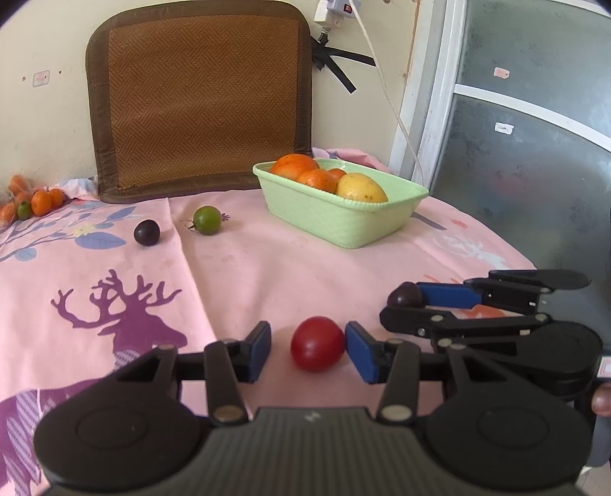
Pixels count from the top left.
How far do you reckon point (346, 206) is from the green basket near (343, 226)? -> From point (346, 206) to the green basket near (343, 226) it is 0.027m.
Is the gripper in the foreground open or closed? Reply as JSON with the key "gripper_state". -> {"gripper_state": "open"}
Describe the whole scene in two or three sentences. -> A black gripper reaches over a table covered with a pink cloth that has a purple deer and blue leaves printed on it. Small round fruits in red, green and dark colors lie on the cloth, and a light green basket of orange and yellow fruit stands further back. Behind the table are a brown woven chair back, a pale wall and a frosted glass panel.
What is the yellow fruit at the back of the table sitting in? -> A light green basket
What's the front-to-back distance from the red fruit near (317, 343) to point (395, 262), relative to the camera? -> Along the optical axis, point (395, 262) lies beyond the red fruit near (317, 343) by 0.134m.
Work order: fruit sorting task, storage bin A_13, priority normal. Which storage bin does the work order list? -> A_13
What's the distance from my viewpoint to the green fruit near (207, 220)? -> In this image, the depth of the green fruit near (207, 220) is roughly 0.258m.
